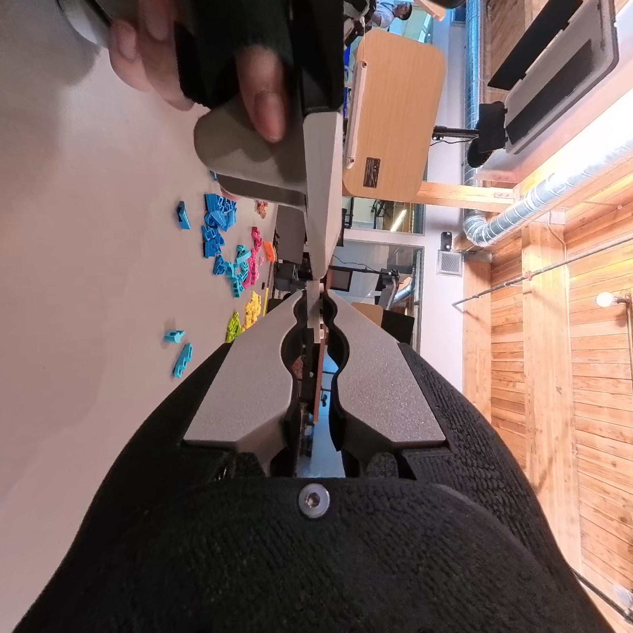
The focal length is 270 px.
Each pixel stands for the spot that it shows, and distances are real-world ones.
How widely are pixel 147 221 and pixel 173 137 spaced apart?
0.072 metres

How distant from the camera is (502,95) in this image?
4.012m

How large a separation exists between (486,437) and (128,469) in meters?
0.084

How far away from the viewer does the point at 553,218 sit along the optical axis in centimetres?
296.3

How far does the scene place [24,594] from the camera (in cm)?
12.2

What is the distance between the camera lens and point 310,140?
3.94 inches

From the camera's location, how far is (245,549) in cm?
4.4

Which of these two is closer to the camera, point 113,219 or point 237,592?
point 237,592

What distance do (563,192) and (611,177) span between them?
2.621 ft

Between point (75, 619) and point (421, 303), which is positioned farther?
point (421, 303)

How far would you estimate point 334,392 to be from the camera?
7.8 cm

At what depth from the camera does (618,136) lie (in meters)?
1.730

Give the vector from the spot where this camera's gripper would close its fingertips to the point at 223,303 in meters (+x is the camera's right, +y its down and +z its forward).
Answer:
(-0.119, -0.003, 0.185)

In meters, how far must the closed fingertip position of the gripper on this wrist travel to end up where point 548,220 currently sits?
3.961

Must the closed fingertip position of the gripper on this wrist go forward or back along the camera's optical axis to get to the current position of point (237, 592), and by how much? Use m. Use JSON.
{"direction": "back", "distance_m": 0.113}

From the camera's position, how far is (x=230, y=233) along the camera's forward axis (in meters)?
0.340

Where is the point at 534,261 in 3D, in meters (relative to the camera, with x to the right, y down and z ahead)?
(2.384, -0.595, 2.898)

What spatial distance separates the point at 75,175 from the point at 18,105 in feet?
0.094

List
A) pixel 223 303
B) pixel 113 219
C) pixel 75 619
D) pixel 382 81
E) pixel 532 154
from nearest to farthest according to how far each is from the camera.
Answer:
1. pixel 75 619
2. pixel 113 219
3. pixel 223 303
4. pixel 382 81
5. pixel 532 154

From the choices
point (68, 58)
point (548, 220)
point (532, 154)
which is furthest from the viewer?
point (548, 220)

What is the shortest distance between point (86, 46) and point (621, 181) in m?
3.854

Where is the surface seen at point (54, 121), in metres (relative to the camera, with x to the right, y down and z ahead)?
(-0.112, -0.083, 0.114)

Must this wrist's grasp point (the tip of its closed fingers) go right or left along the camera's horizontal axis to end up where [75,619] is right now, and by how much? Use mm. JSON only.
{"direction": "left", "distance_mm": 34}

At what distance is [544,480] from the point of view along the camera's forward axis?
256.7 cm

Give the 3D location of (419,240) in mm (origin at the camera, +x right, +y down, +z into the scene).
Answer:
(1663, -1221, 4286)

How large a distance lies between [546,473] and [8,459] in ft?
12.186

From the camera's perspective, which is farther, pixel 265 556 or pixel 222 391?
pixel 222 391
